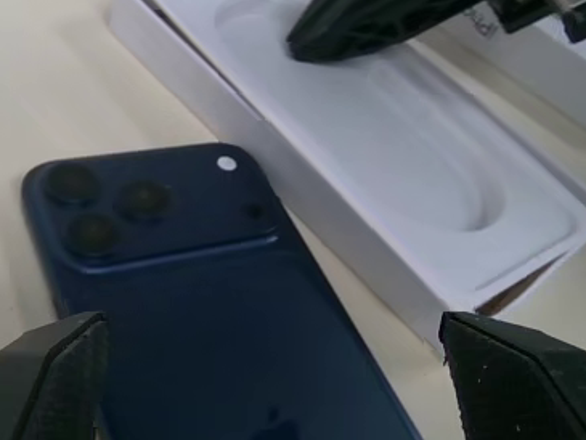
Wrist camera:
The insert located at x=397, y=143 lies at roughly 23.2 cm from the camera.
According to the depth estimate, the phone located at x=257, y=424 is 14.7 cm from the camera.
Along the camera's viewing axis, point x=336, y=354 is 17.0 cm out.
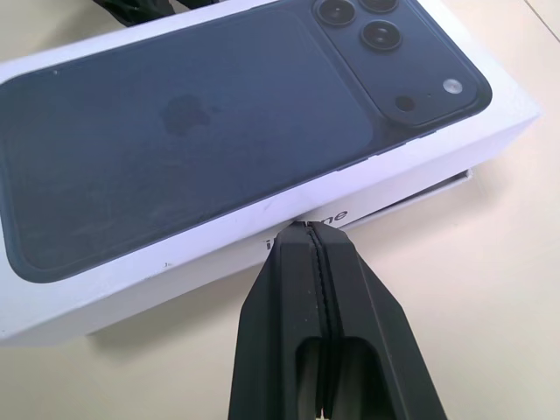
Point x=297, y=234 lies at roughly 8.6 cm from the camera.
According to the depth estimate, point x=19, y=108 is 10.7 cm from the camera.
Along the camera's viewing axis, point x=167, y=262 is 8.8 cm out.
